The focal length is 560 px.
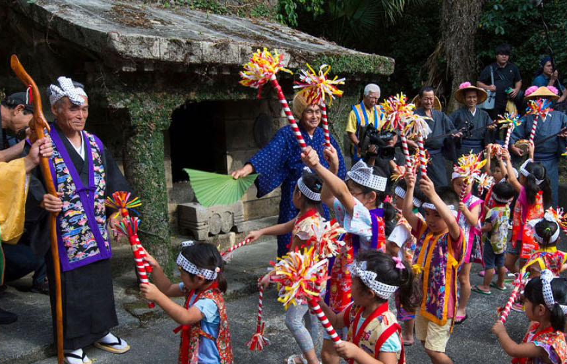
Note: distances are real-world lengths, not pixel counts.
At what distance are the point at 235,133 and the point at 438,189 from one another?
2946 mm

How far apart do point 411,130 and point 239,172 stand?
1442 millimetres

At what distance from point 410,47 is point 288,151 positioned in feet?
33.8

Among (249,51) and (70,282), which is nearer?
(70,282)

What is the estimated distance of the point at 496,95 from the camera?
9.71m

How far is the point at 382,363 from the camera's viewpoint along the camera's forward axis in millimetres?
2426

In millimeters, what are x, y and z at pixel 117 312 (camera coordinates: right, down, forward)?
(-1507, 1187, 5052)

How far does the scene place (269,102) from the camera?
24.8ft

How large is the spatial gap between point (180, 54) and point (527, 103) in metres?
5.64

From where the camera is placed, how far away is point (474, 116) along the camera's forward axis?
25.9 feet

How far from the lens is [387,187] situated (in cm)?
736

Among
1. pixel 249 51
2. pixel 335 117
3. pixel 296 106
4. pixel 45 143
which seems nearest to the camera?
pixel 45 143

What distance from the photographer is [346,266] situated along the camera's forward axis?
3733 millimetres

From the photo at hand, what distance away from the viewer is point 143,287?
2486mm

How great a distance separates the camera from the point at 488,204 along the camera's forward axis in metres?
5.77

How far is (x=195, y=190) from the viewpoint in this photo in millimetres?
4094

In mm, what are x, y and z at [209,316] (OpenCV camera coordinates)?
(-389, 706, 2918)

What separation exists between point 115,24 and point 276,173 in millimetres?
2089

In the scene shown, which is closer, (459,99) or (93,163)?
(93,163)

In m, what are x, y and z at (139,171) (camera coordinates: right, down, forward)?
(-1.40, -0.10, 5.52)

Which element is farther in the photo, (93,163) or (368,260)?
(93,163)

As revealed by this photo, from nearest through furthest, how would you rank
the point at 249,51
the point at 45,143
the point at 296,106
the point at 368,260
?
the point at 368,260 → the point at 45,143 → the point at 296,106 → the point at 249,51

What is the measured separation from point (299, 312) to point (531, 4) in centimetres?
950
